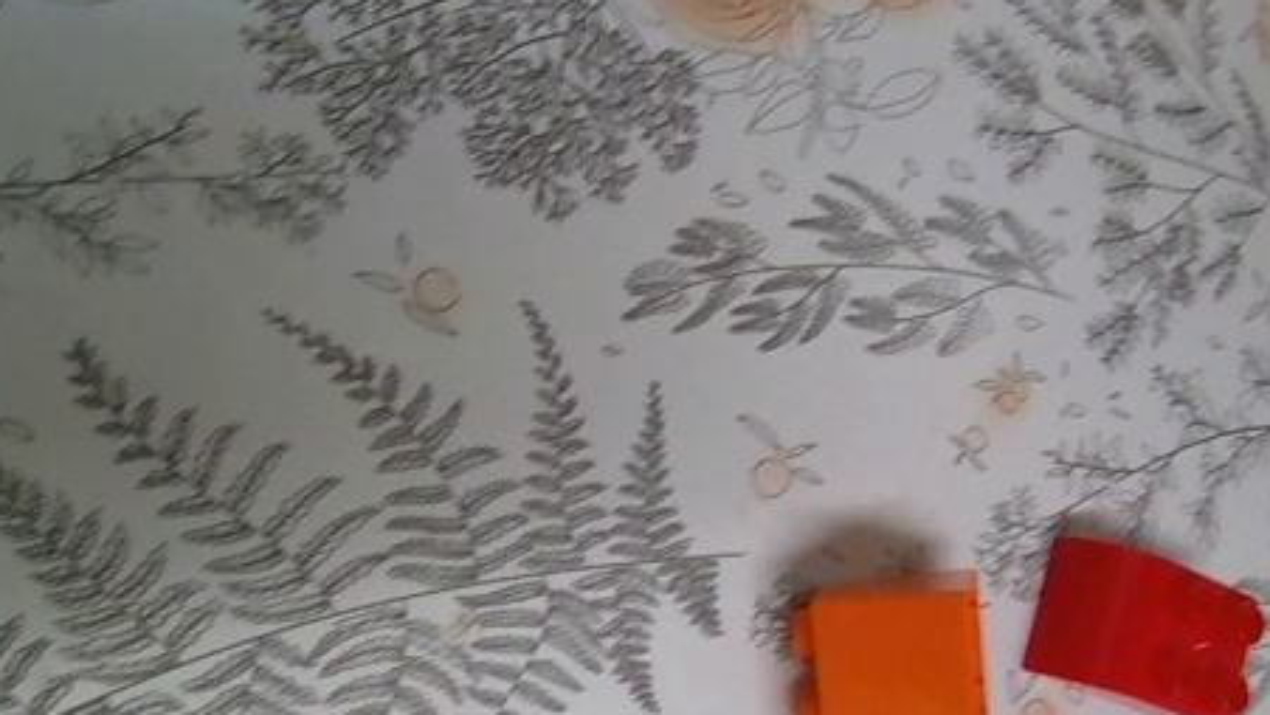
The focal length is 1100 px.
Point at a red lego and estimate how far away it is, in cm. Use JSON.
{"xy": [1133, 626], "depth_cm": 23.3}
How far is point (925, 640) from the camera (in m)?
0.198
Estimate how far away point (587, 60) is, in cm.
19.8
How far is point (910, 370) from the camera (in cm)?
23.0
